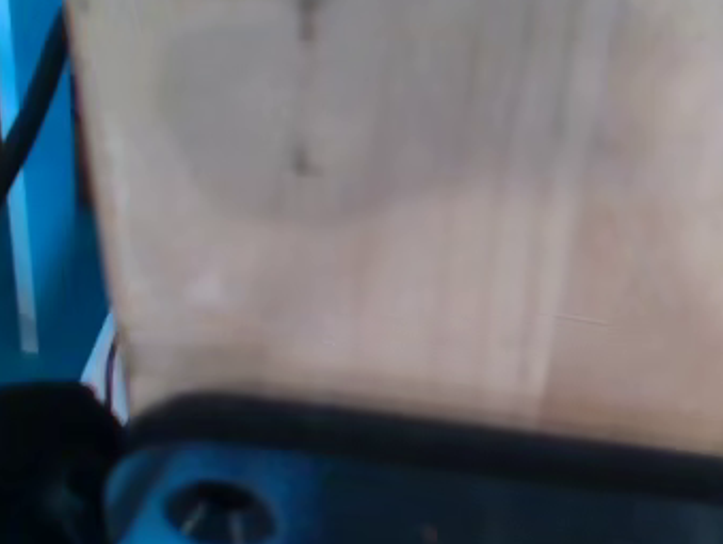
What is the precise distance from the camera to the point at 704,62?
103 mm

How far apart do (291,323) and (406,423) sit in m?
0.02

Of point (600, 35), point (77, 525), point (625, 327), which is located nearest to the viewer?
point (600, 35)

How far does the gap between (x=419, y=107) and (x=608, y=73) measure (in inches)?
0.64

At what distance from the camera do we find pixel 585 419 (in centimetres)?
13.3

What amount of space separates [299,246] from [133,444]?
3.4cm

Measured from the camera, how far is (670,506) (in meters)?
0.13

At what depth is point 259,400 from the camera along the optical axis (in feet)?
0.45

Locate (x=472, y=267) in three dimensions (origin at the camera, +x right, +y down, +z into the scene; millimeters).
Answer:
(10, 0, 121)

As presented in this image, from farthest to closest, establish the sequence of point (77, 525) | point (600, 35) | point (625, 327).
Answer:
point (77, 525)
point (625, 327)
point (600, 35)

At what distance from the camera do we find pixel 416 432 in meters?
0.14

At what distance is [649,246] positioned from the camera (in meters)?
0.12

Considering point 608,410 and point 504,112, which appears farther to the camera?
point 608,410

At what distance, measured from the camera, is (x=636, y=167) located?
0.364 feet

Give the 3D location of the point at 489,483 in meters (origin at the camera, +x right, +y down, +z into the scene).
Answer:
(0.013, 0.022, 0.135)

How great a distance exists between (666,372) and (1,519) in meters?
0.08

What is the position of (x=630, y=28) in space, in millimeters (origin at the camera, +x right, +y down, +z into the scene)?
(21, -19, 102)

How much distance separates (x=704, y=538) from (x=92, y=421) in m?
0.07

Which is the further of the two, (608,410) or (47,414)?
(47,414)

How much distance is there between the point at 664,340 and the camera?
0.12m

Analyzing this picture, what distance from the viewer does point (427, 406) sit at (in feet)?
0.44

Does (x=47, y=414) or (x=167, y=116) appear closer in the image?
(x=167, y=116)
